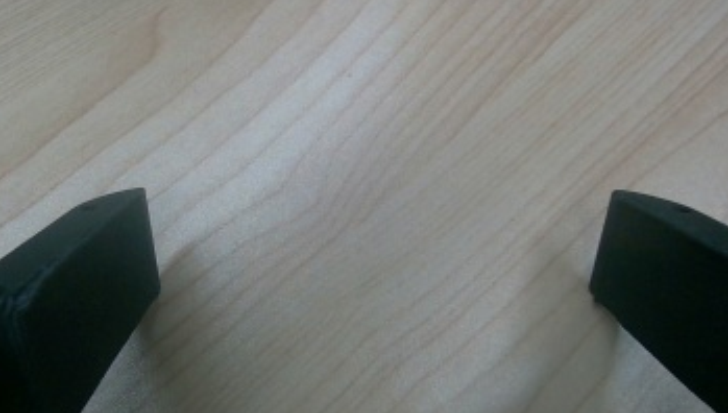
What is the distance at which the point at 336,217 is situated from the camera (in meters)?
0.094

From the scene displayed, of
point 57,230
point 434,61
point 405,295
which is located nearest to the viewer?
point 57,230

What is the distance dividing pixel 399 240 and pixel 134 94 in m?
0.071

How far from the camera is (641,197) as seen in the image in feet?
0.266

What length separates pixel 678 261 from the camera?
0.231ft

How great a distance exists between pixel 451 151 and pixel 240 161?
47 millimetres

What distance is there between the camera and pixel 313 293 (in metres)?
0.087

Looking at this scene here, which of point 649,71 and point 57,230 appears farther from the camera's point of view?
point 649,71

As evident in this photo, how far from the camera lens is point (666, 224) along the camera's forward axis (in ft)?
0.236

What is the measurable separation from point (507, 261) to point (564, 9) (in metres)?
0.076

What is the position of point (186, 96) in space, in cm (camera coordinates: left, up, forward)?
(4.2, 2.6, 10.4)

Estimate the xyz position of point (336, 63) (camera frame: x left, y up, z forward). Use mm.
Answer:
(7, 35, 111)

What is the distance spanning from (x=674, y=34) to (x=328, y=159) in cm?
9.9

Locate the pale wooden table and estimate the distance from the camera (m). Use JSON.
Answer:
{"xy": [364, 111], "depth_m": 0.106}

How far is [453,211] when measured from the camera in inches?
3.81

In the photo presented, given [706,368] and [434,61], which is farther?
[434,61]

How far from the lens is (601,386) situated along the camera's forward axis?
0.277 feet

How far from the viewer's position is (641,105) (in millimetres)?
113
